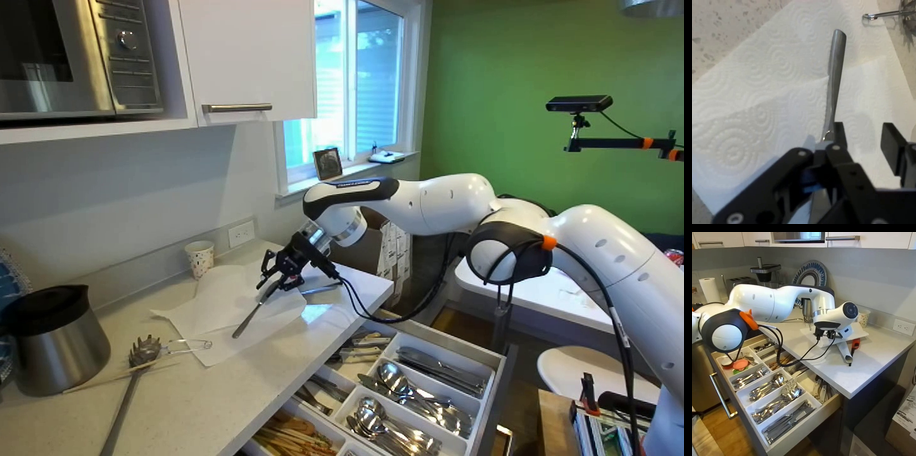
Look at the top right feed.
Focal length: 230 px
Question: Could you check which is nearer to the camera, the knife at [835, 68] or point [757, 122]?
Answer: Point [757, 122].

Question: How much is the distance from the knife at [835, 68] to point [851, 133]?
Answer: About 7.4 cm.

Question: Which of these is closer to the viewer: point [738, 107] or point [851, 133]?
Answer: Point [738, 107].

Question: Work out how far point [701, 201] is from the camera's viewpoint.
Answer: About 15.8 cm.

